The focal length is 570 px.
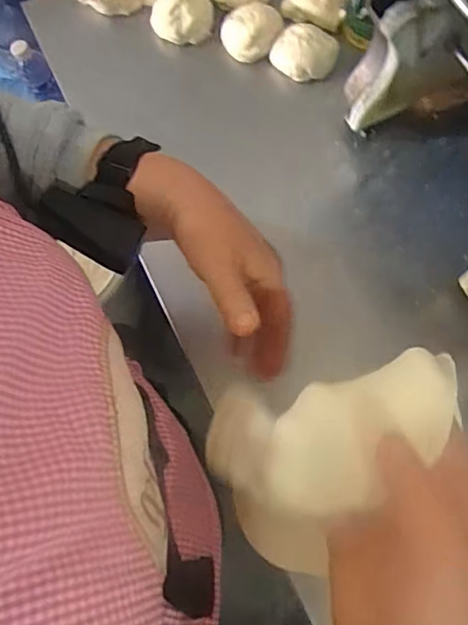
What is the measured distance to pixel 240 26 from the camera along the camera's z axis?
2.151ft

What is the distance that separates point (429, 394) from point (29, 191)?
0.281 metres

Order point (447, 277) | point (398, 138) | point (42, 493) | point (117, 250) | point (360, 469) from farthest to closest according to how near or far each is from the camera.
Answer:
point (398, 138)
point (447, 277)
point (117, 250)
point (360, 469)
point (42, 493)

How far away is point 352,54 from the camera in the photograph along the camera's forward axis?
2.227 ft

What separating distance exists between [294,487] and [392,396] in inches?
2.50

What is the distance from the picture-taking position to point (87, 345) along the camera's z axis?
29.4 centimetres

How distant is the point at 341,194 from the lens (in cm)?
63.7

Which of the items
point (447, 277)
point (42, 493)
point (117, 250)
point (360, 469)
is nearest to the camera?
point (42, 493)

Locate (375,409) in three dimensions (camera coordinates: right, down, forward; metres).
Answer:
(0.067, 0.046, 0.274)

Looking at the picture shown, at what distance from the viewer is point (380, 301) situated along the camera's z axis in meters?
0.599

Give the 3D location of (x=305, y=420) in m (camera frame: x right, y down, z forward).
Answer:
(0.033, 0.050, 0.271)

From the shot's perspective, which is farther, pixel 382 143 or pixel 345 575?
pixel 382 143

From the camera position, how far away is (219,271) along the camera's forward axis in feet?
1.215

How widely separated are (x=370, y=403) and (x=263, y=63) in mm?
526

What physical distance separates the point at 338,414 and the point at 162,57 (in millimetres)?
588

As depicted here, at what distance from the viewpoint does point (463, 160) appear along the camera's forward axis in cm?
63.0

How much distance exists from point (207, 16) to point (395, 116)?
25.5 cm

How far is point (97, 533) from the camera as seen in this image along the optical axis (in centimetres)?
24.7

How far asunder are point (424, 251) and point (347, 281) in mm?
89

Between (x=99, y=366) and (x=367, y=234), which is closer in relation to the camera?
(x=99, y=366)

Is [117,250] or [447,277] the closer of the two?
[117,250]

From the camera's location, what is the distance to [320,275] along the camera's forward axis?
0.620 metres

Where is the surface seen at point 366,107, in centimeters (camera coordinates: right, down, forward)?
(13.9, -21.5, 58.4)
